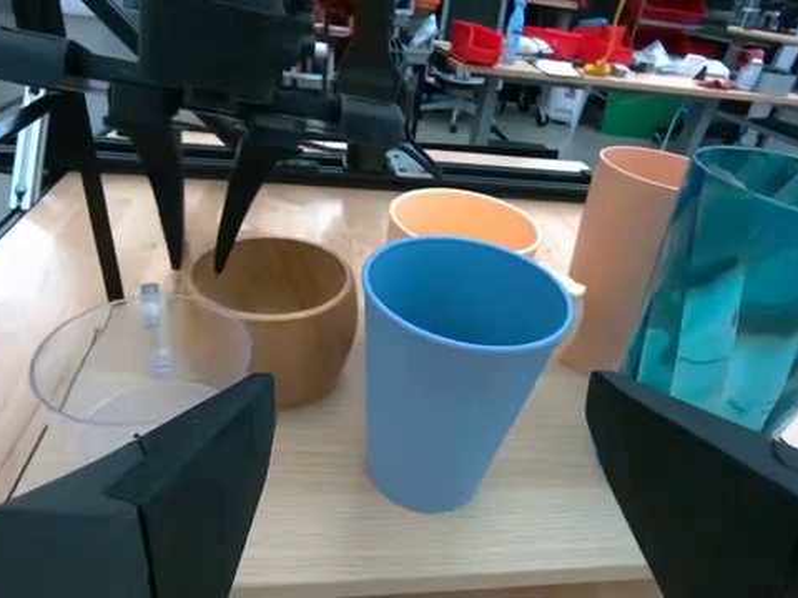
**Question:** Spin the picture half a turn in its own plane. Which side of the teal tumbler is the tan mug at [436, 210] on then, left or right?
[A] left
[B] right
**Answer:** B

**Question:** After releasing the teal tumbler, which way in the camera image should the wrist move to get to the tan mug, right or left?
[A] left
[B] right
**Answer:** A

